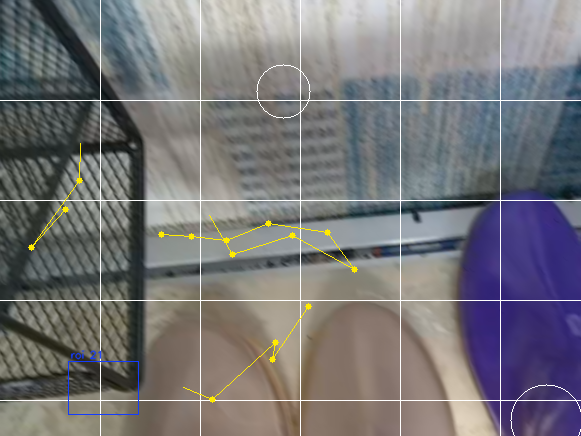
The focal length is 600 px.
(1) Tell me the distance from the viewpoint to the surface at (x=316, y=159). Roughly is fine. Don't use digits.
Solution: thirty-seven centimetres
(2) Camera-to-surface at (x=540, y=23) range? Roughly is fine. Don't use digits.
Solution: twenty-nine centimetres
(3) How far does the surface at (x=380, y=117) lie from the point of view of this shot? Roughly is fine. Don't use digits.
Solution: thirty-four centimetres
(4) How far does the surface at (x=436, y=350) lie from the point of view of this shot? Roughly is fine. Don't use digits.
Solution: thirty-six centimetres
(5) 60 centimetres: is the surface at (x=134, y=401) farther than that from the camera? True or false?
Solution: false
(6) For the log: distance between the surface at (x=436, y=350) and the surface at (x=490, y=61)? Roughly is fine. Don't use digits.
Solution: sixteen centimetres
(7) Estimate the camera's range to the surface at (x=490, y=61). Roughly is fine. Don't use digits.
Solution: thirty-one centimetres
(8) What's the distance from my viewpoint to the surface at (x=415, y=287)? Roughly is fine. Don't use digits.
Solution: thirty-eight centimetres
